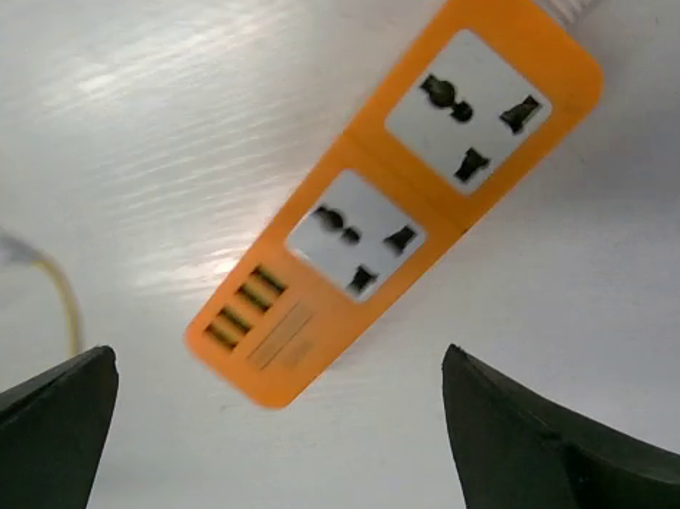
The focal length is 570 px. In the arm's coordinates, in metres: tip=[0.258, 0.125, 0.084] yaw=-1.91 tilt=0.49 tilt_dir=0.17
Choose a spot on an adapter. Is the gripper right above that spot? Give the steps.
Adapter: pixel (495, 84)
Spot straight below the gripper: (317, 287)
Gap right in the image ≈ 0.048 m
Gap up in the image ≈ 0.065 m
Image right, in the arm's axes = (cos(yaw), sin(yaw)) = (cos(-1.91), sin(-1.91)) = (-0.333, -0.943)
Image up, in the arm's axes = (-sin(yaw), cos(yaw)) = (0.943, -0.333)
Move = gap right * image right + gap up * image up = 0.048 * (-0.333, -0.943) + 0.065 * (0.943, -0.333) = (0.045, -0.067) m
New position = tip + move = (0.258, 0.125) + (0.045, -0.067) = (0.303, 0.058) m
Length of the move = sqrt(0.045^2 + (-0.067)^2) = 0.081 m
Lined up (within 0.02 m)? 0.081 >= 0.02, so no
